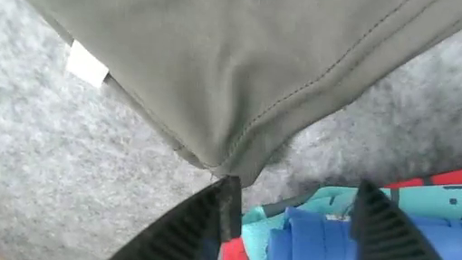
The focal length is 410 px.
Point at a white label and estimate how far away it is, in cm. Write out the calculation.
Pixel: (82, 65)
Edge pixels: (70, 54), (105, 76)
Apparent size = sqrt((105 - 70)^2 + (76 - 54)^2) = 41 px
Real size: about 1.7 cm
Distance = focal length * real size / apparent size = 410 * 1.7 / 41 = 17.0 cm
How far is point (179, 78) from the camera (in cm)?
17.7
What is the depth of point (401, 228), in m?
0.104
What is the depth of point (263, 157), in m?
0.191
